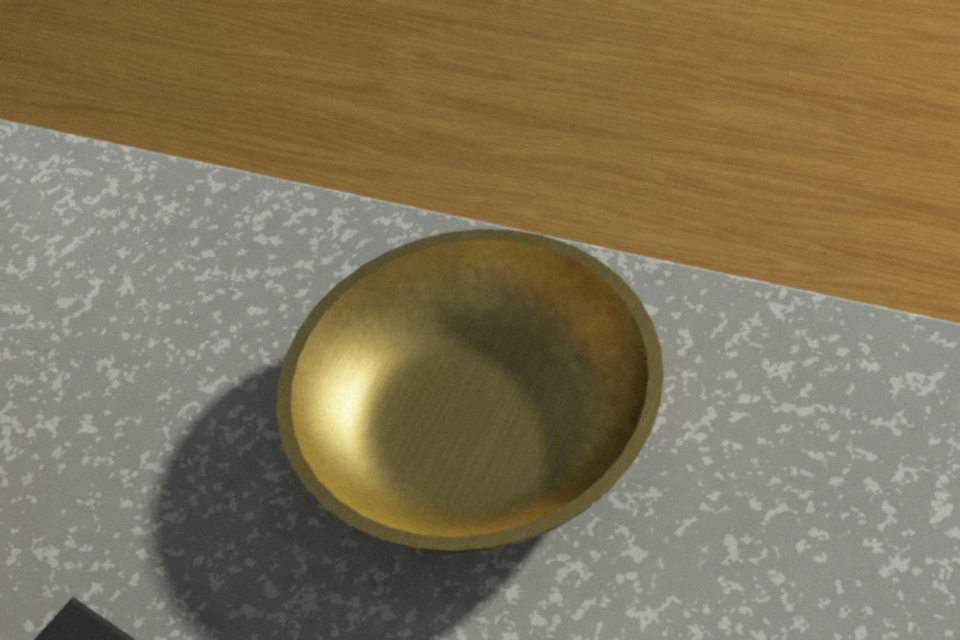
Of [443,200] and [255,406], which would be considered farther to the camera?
[443,200]

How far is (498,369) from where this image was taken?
39.2cm

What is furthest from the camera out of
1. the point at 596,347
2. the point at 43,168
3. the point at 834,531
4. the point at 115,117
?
the point at 115,117

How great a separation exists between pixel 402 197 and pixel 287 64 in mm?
199

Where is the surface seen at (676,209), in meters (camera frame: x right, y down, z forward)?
(0.157, -0.088, 1.470)

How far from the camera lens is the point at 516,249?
15.49 inches

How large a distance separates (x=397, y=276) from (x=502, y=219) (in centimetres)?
109.5

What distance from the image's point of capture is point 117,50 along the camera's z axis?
167.0 centimetres

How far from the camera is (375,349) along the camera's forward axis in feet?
1.295

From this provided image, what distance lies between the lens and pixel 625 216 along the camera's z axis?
1473 mm

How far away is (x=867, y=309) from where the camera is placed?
0.393 meters

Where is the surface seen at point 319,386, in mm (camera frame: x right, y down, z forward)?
(-33, 14, 385)

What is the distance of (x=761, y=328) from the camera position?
0.394 m

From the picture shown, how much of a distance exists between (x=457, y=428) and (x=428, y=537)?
0.124 ft

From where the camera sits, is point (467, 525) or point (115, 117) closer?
point (467, 525)

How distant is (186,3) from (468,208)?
1.254ft

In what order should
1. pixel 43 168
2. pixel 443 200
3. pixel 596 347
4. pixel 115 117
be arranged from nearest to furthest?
1. pixel 596 347
2. pixel 43 168
3. pixel 443 200
4. pixel 115 117

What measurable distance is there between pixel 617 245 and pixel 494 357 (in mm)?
1070

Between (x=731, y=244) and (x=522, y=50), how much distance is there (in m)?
0.285

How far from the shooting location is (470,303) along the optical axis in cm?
39.9

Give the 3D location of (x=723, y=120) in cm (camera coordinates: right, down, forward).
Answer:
(20.1, -16.4, 152.0)

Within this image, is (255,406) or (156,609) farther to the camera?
(255,406)

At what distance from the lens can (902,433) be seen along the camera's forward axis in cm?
37.4
